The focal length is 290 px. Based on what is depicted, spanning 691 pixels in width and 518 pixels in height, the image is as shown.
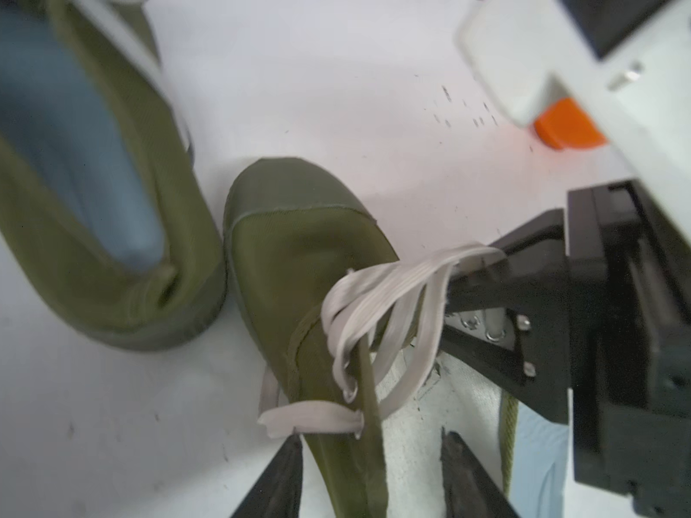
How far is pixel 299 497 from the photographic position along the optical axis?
0.085 metres

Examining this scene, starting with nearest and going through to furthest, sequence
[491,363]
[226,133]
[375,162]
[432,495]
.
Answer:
[491,363]
[432,495]
[226,133]
[375,162]

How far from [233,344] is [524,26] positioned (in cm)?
17.9

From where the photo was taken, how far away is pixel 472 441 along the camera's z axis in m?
0.197

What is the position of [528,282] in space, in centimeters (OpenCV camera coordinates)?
(6.1, 0.8, 9.6)

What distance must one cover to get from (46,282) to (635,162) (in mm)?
191

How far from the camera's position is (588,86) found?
0.063 meters

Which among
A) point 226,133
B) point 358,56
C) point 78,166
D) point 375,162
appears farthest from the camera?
point 358,56

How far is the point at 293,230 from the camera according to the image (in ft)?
0.518

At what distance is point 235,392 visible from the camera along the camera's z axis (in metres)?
0.164

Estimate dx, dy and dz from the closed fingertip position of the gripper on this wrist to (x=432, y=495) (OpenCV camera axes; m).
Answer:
(0.054, 0.087, 0.084)

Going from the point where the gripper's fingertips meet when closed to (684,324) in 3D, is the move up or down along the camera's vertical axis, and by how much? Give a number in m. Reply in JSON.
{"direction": "up", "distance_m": 0.040}

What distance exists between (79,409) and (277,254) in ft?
0.390

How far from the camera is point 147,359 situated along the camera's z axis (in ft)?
0.511

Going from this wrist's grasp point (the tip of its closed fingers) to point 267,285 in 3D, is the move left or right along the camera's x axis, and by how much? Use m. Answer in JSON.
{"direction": "left", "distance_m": 0.040}

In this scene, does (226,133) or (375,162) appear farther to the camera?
(375,162)

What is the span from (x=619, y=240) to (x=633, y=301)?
0.069ft

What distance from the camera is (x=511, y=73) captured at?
70 mm

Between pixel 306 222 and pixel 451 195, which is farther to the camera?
pixel 451 195

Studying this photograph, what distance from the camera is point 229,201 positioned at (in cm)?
17.4

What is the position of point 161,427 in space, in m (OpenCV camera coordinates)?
(-0.095, 0.082, 0.148)

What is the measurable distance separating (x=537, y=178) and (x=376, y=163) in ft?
0.666

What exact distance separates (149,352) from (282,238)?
0.091 metres

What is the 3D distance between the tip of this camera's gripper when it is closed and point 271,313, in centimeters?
6.7

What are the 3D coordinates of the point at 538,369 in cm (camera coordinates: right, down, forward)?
(7.1, 3.8, 10.4)

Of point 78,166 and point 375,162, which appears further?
point 375,162

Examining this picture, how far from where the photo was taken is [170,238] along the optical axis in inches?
5.32
